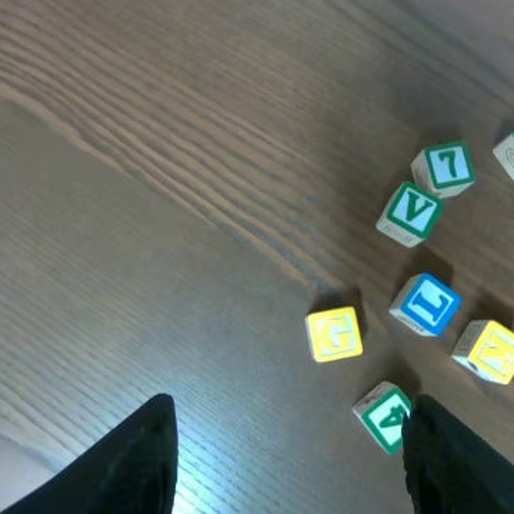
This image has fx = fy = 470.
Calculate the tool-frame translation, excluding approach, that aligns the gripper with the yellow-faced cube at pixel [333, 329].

2.9 centimetres right, then 9.6 centimetres down

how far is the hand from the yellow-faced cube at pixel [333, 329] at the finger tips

approx. 19.8 centimetres

